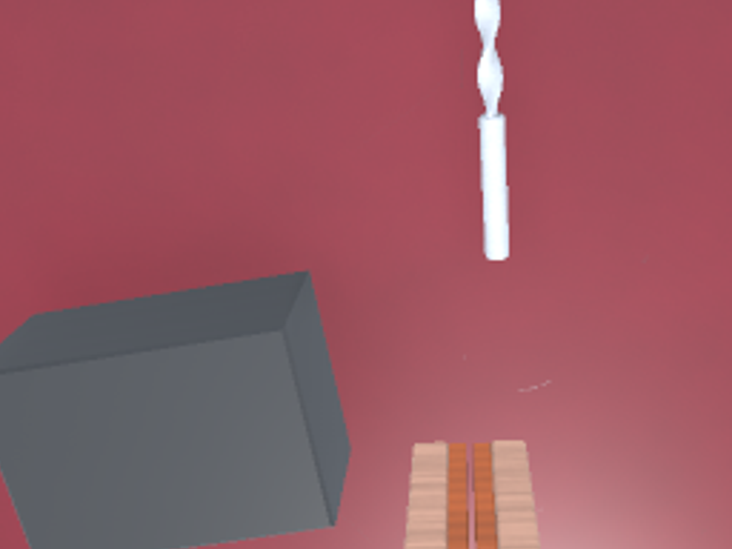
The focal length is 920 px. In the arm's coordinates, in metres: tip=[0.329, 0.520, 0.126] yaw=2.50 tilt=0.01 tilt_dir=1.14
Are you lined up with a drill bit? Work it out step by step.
Drill bit: pixel (490, 92)
Spot straight below the gripper: (462, 222)
Error right in the image ≈ 0.007 m
Error up in the image ≈ 0.034 m
Image right, in the arm's axes = (cos(yaw), sin(yaw)) = (cos(2.50), sin(2.50)) = (-0.801, 0.598)
Image up, in the arm's axes = (-sin(yaw), cos(yaw)) = (-0.598, -0.801)
Move = error right · image right + error up · image up = 0.007 · (-0.801, 0.598) + 0.034 · (-0.598, -0.801) = (-0.026, -0.023) m
Goal = tip + move = (0.329, 0.520) + (-0.026, -0.023) = (0.303, 0.497) m
Length of the move = √((-0.026)² + (-0.023)²) = 0.035 m
Lined up (within 0.02 m)? 0.035 ≥ 0.02, so no
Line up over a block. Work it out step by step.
Block: pixel (167, 421)
Spot straight below the gripper: (462, 222)
Error right in the image ≈ -0.068 m
Error up in the image ≈ -0.034 m
Image right, in the arm's axes = (cos(yaw), sin(yaw)) = (cos(2.50), sin(2.50)) = (-0.801, 0.598)
Image up, in the arm's axes = (-sin(yaw), cos(yaw)) = (-0.598, -0.801)
Move = error right · image right + error up · image up = -0.068 · (-0.801, 0.598) + (-0.034) · (-0.598, -0.801) = (0.075, -0.013) m
Goal = tip + move = (0.329, 0.520) + (0.075, -0.013) = (0.404, 0.507) m
Length of the move = √(0.075² + (-0.013)²) = 0.076 m
Lined up before moving (within 0.02 m)? 0.076 ≥ 0.02, so no
